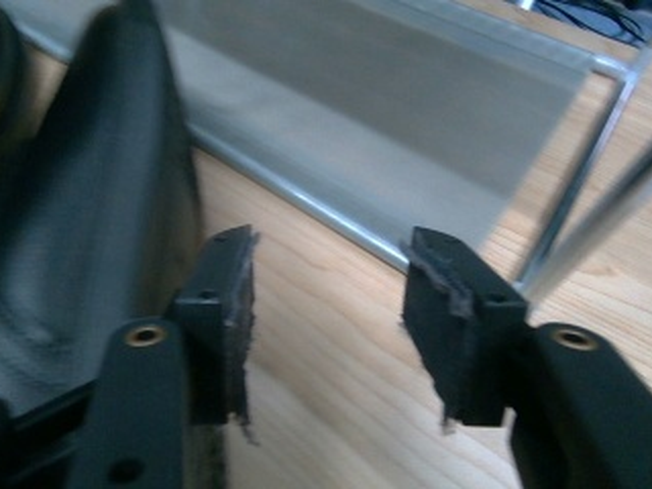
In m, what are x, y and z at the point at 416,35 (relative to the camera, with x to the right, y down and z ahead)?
(0.073, -0.170, 0.366)

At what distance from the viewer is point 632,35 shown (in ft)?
4.94

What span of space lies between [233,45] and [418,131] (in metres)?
0.15

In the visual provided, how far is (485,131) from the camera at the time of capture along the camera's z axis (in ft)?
1.00

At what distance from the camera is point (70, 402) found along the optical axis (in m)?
0.06

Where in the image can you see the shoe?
[29, 265]

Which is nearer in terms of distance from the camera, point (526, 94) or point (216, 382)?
point (216, 382)

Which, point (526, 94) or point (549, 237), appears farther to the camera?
point (526, 94)

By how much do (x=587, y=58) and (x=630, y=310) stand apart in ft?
0.74

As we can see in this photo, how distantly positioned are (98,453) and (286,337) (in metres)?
0.16

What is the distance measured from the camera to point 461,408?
3.14 inches

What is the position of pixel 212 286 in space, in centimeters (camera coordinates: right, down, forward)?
(-1.9, 0.7, 7.4)

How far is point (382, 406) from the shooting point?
192 millimetres

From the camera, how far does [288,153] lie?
270mm

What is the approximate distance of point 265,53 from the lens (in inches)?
12.91

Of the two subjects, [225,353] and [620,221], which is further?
[620,221]

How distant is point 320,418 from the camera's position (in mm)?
186

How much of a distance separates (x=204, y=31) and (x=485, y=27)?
23.2cm
